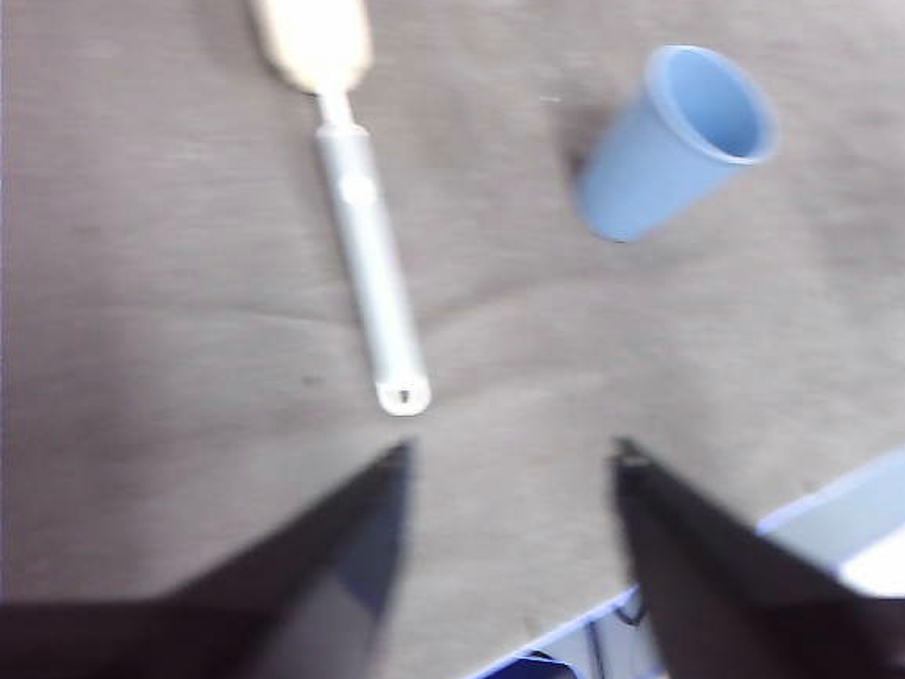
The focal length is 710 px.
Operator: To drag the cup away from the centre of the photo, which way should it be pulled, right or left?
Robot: right
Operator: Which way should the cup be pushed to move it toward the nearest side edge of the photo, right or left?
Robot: right
